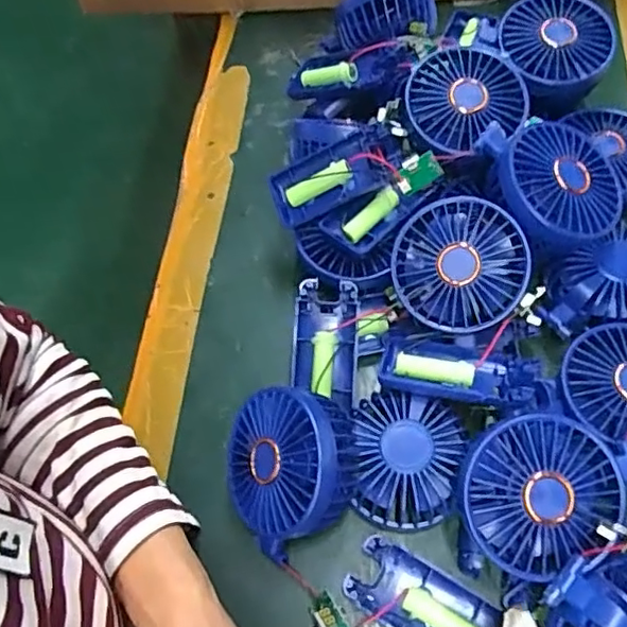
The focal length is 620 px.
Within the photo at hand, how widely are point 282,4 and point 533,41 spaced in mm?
273

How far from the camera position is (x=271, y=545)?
374mm

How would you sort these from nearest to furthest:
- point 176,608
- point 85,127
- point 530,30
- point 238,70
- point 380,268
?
point 176,608
point 380,268
point 530,30
point 238,70
point 85,127

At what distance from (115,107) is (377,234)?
63.05 inches

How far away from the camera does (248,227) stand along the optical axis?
528 millimetres

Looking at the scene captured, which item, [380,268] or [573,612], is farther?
[380,268]

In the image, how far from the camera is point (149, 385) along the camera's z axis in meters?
0.456

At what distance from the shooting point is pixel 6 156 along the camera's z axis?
1.738 m

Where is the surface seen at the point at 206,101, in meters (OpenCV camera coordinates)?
(-0.100, -0.197, 0.581)

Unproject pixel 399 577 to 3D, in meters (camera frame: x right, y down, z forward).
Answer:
(0.053, 0.164, 0.386)

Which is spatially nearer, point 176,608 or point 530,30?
point 176,608

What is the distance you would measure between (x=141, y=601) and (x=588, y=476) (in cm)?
24.3

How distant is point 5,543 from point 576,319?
36.8 centimetres

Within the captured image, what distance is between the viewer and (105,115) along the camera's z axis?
1.803 meters

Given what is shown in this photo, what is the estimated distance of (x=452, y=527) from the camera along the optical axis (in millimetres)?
393

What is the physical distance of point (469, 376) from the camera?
39.2cm

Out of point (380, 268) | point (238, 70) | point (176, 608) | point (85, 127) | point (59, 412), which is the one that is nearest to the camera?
point (176, 608)

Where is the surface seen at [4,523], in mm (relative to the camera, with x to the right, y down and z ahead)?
(-122, 83, 247)

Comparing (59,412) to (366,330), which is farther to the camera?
(366,330)

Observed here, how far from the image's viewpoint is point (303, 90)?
0.523 m

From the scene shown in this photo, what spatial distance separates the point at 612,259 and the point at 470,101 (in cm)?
15.0

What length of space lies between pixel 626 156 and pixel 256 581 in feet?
1.339

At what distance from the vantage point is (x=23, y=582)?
9.74 inches
